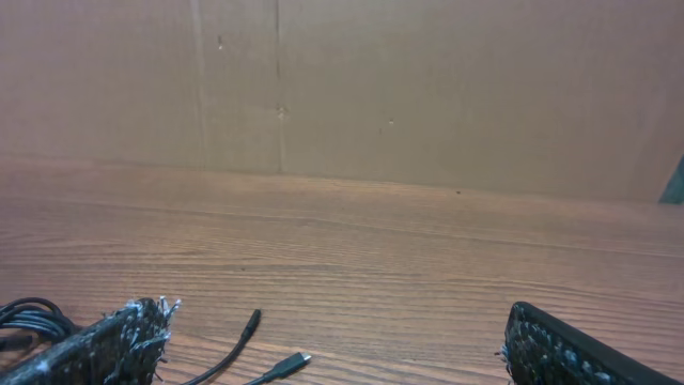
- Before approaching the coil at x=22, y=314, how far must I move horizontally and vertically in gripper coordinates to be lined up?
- Left: 0.271 meters / down: 0.147 meters.
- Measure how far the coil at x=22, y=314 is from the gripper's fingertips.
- 0.343 meters.
